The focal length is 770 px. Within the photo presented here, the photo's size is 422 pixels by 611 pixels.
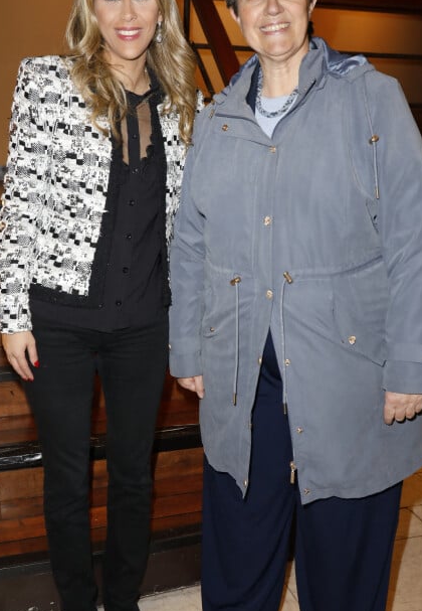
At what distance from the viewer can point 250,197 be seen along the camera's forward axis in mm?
1718

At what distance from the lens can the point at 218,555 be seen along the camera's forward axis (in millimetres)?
2074

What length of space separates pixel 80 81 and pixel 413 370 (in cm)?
100

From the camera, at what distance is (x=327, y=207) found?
5.35 feet

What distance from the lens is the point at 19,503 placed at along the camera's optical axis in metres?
2.73

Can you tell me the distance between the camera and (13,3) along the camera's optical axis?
632 centimetres

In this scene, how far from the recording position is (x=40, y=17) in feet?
21.0

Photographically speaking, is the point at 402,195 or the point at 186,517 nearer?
the point at 402,195

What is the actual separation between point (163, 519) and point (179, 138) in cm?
139

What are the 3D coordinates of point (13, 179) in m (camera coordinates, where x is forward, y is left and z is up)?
(1.82, 0.47, 0.30)

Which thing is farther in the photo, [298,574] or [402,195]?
[298,574]

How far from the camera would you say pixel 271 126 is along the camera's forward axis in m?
1.75

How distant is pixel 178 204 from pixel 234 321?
383 mm

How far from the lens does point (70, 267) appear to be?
6.05ft

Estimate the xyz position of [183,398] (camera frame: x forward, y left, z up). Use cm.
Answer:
(331, 12, -40)

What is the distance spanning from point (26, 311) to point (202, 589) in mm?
945

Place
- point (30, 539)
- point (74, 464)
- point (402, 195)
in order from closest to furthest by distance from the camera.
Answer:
1. point (402, 195)
2. point (74, 464)
3. point (30, 539)

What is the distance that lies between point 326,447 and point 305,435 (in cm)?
5

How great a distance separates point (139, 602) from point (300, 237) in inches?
56.9

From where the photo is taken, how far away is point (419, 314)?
160 cm

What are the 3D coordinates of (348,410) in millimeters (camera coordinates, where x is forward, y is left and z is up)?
(1702, -305, -232)

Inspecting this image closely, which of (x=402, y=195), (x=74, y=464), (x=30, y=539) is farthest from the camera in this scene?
(x=30, y=539)
